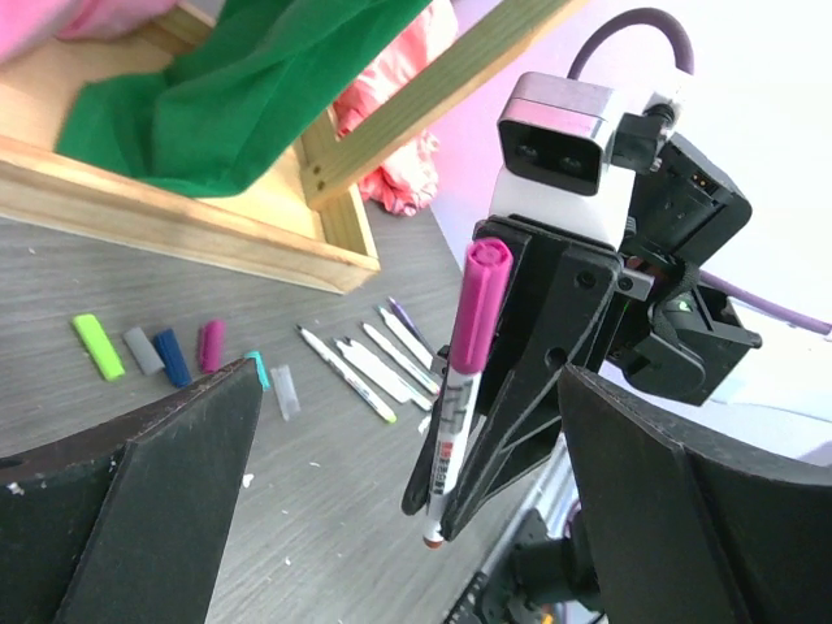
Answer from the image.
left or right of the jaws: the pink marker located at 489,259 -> Right, I think.
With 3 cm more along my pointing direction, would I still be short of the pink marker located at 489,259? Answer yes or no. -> No.
